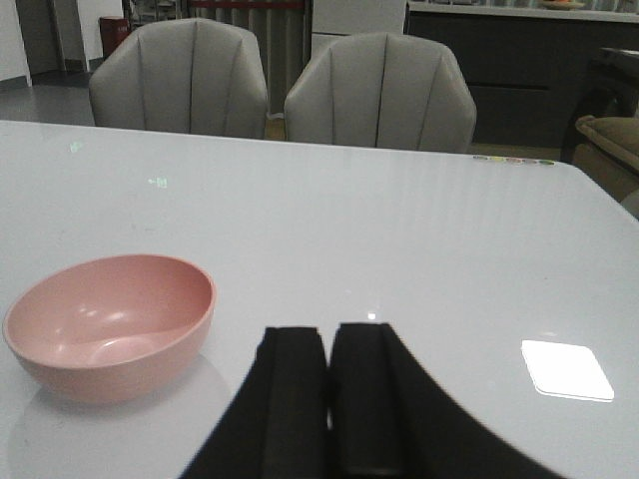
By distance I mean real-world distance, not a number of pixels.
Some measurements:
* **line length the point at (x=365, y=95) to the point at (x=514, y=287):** 89.8 centimetres
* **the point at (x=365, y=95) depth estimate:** 128.5 centimetres
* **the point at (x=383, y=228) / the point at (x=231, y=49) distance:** 91.6 centimetres
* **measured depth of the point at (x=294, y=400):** 8.7 centimetres
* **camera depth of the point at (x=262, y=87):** 125.8 centimetres
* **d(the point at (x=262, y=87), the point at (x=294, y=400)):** 124.2 centimetres
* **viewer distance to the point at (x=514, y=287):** 48.6 centimetres
